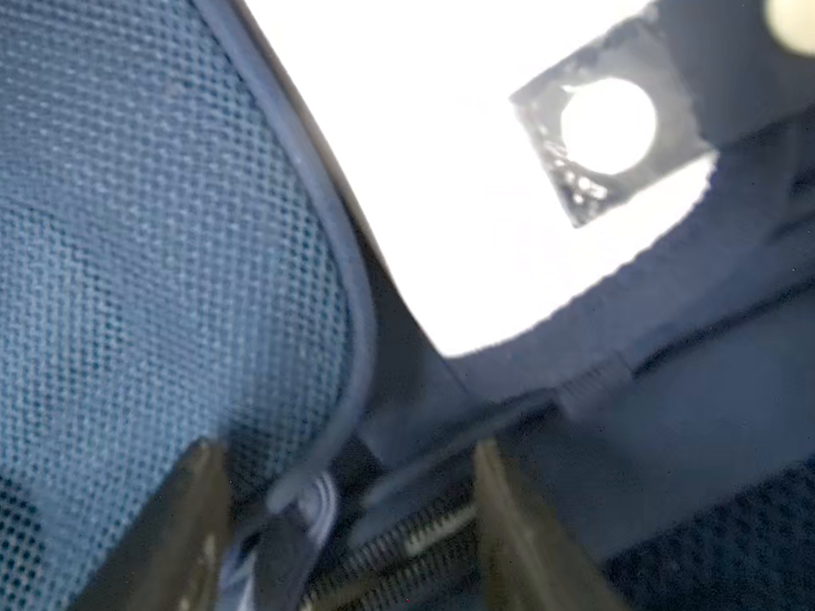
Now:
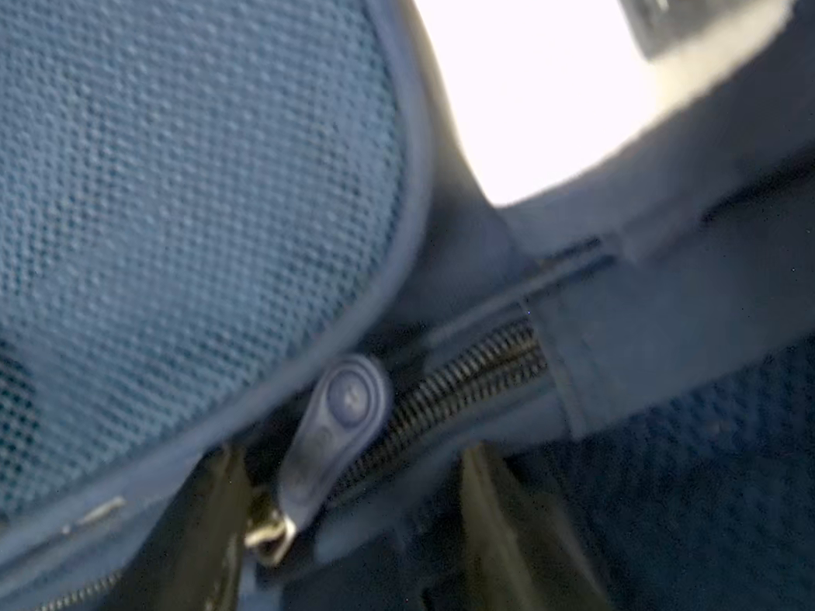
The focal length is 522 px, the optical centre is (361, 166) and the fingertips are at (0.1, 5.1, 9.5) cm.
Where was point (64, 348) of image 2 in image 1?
[62, 486]
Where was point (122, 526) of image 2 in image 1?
out of view
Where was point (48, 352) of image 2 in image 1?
[48, 490]
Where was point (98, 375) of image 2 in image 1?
[93, 511]
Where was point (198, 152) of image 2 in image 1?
[176, 316]
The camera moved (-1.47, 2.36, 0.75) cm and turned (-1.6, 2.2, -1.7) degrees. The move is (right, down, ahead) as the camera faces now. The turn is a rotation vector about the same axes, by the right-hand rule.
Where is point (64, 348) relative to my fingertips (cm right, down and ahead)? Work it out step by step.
Same point in image 1: (62, 486)
Lens distortion: small, but non-square pixels can throw off triangulation
Estimated depth ≈ 9.0 cm
Right of the camera ≈ -5.1 cm
Down from the camera ≈ 2.9 cm
Offset = (right, down, depth) − fingertips = (-5.1, 2.9, 9.0) − (0.1, 5.1, 9.5) = (-5.2, -2.2, -0.5) cm
Would the fingertips close on that exact spot? no
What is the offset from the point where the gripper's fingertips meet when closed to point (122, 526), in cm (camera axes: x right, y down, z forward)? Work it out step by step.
Same point in image 1: out of view, so can't triangulate
Estimated depth ≈ 9.4 cm
Right of the camera ≈ -4.3 cm
Down from the camera ≈ 6.1 cm
Offset = (right, down, depth) − fingertips = (-4.3, 6.1, 9.4) − (0.1, 5.1, 9.5) = (-4.4, 1.0, -0.1) cm
Would the fingertips close on that exact spot? maybe
